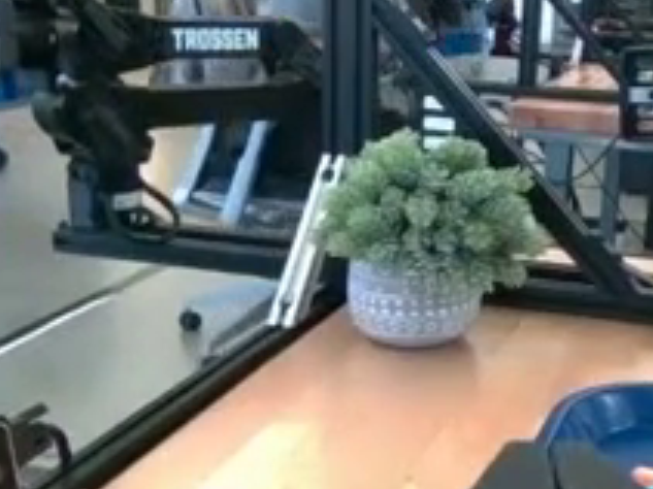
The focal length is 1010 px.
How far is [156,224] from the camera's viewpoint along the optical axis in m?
0.938

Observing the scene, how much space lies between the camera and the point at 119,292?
337.0cm

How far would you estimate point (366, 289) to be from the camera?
703 millimetres

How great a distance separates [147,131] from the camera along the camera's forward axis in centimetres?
93.6

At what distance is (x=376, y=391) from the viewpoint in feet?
2.020

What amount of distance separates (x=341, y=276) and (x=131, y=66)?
0.286 metres

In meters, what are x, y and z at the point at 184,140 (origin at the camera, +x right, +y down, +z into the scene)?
(-0.131, -0.097, 0.990)

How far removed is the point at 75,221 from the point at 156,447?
0.423m

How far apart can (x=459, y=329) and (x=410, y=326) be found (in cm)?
3.9

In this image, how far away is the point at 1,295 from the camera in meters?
3.345

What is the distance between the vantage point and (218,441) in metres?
0.554

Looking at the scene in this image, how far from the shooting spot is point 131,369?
272.2cm

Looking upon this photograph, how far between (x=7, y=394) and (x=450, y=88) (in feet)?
6.659

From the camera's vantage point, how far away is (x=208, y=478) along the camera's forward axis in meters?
0.512

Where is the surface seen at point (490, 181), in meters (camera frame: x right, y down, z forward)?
(0.112, -0.042, 0.669)

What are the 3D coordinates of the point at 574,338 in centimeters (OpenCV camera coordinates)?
(18.7, 7.1, 73.3)

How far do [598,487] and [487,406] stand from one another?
1.692ft
